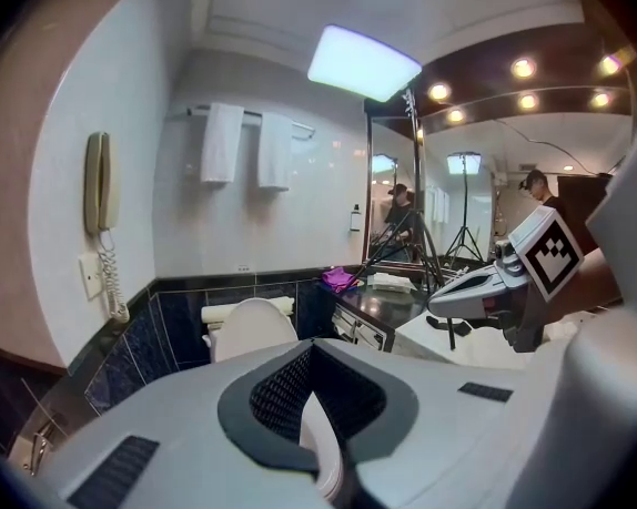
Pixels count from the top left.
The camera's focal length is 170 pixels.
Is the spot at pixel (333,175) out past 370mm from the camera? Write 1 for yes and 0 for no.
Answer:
1
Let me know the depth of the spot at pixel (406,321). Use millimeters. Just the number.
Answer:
578
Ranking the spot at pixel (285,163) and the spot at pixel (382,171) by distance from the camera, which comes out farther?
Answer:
spot at pixel (382,171)
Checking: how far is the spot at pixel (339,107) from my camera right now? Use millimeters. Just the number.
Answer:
853
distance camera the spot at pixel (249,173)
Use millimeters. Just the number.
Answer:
685
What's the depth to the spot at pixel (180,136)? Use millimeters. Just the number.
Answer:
498
